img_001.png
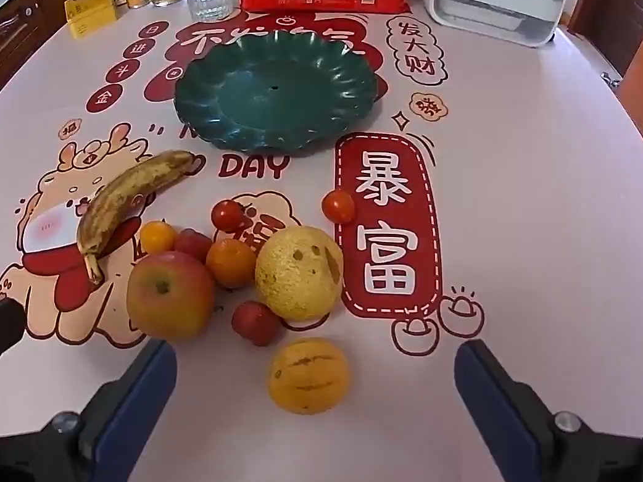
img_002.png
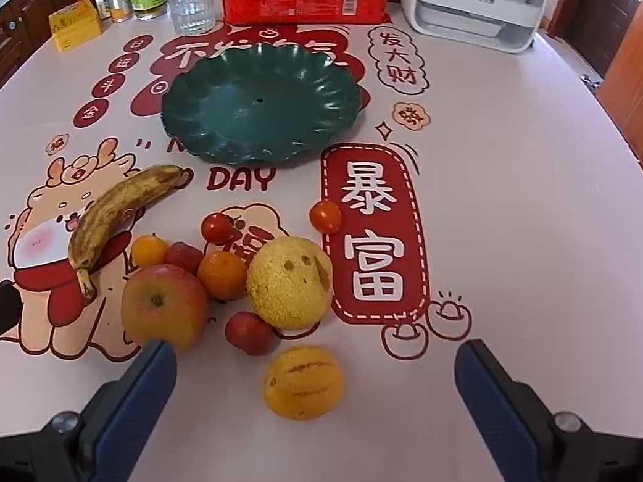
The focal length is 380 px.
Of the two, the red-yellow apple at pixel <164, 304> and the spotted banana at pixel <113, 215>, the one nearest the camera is the red-yellow apple.
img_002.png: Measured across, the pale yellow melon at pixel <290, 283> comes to 5.9 centimeters.
